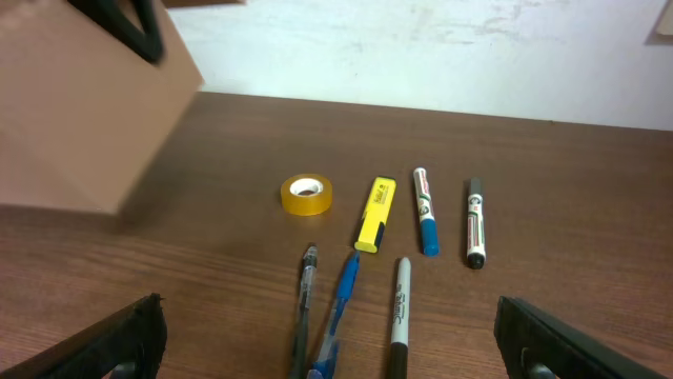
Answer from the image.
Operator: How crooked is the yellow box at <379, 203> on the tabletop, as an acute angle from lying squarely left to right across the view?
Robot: Approximately 72 degrees
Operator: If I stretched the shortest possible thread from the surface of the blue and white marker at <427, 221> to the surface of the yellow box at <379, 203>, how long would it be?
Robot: Approximately 2.2 cm
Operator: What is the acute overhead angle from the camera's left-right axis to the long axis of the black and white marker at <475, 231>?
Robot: Approximately 73 degrees
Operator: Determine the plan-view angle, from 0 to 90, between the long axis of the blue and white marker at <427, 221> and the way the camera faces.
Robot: Approximately 5 degrees
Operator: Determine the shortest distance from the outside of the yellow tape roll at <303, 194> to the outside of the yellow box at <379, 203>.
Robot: Approximately 3.8 cm
